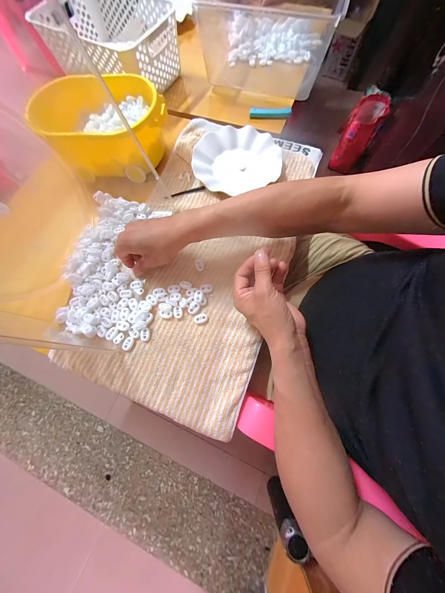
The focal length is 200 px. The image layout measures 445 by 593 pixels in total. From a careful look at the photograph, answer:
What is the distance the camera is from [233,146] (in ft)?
1.47

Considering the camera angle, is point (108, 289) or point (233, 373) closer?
point (233, 373)

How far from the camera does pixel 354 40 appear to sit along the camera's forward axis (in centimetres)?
117.9

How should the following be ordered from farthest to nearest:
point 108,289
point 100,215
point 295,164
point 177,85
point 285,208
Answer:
point 177,85 → point 295,164 → point 100,215 → point 108,289 → point 285,208

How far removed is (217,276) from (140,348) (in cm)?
17.9

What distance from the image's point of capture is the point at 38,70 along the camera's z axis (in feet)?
4.73

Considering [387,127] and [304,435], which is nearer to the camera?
[304,435]

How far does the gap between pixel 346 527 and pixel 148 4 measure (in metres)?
1.01

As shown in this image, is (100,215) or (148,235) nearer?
(148,235)

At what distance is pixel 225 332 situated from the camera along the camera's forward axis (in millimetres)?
332

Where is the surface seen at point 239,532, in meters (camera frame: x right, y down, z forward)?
(0.055, 0.755, 0.638)

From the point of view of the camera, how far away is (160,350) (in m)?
0.33

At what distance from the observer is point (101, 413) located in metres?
0.78

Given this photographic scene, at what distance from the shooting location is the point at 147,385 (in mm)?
315

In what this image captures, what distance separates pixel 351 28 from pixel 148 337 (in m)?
2.02

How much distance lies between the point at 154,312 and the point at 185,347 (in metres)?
0.08

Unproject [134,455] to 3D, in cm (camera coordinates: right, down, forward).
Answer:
(-32.1, 58.5, 73.0)

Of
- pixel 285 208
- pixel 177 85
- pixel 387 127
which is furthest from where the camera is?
pixel 387 127

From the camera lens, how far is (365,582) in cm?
18.4

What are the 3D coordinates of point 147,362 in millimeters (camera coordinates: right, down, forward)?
(-121, 108, 324)

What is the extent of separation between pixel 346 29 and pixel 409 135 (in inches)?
34.82

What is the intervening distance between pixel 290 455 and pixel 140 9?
0.97 metres

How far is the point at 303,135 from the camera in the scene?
1.30m
